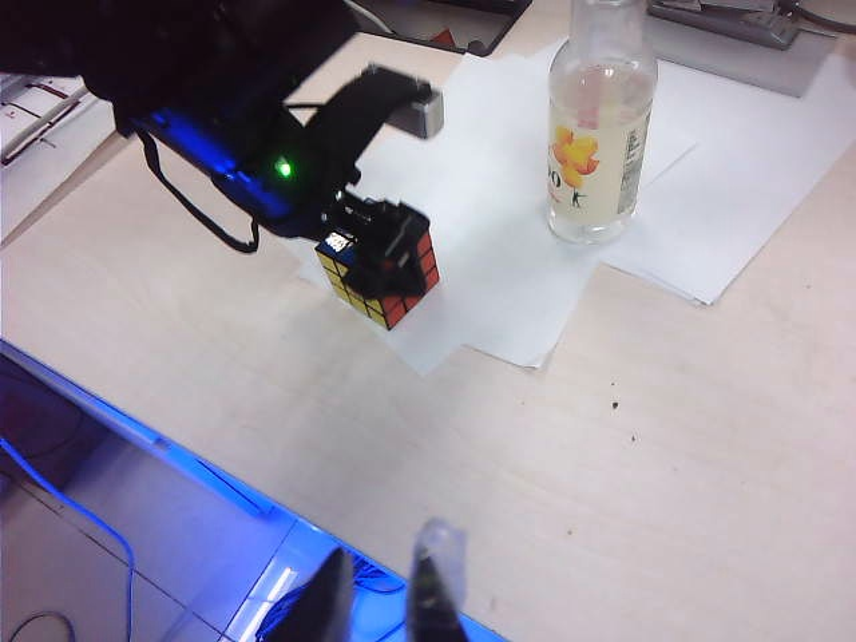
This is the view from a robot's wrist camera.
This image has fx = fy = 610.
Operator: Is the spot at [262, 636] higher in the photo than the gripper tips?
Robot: No.
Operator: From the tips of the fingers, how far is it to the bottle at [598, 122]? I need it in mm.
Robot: 330mm.
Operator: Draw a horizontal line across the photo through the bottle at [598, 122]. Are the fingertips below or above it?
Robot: Below.
